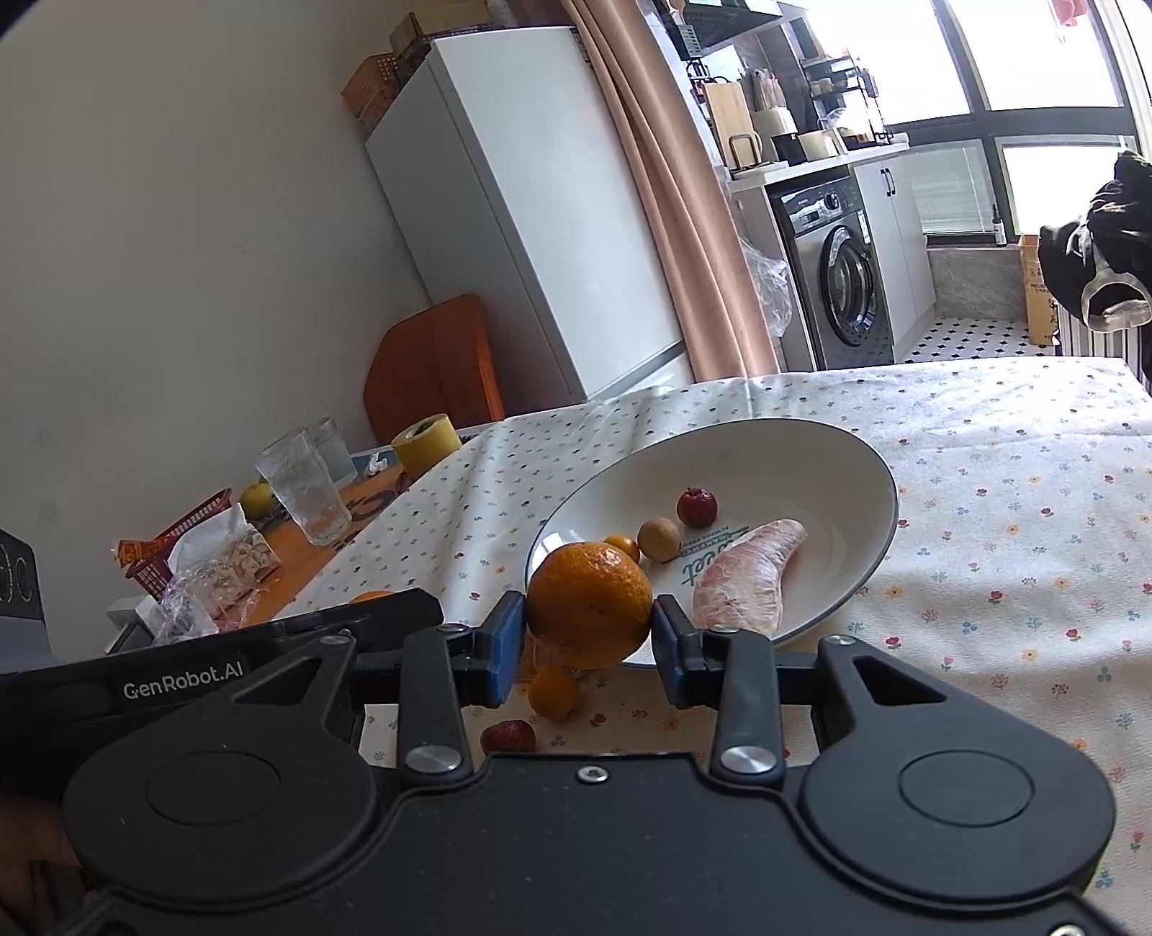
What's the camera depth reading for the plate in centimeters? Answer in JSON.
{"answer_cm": 32.3}
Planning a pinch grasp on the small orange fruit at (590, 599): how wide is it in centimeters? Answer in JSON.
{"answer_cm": 3.1}
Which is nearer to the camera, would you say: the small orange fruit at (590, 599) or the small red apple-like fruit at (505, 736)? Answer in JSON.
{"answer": "small orange fruit"}
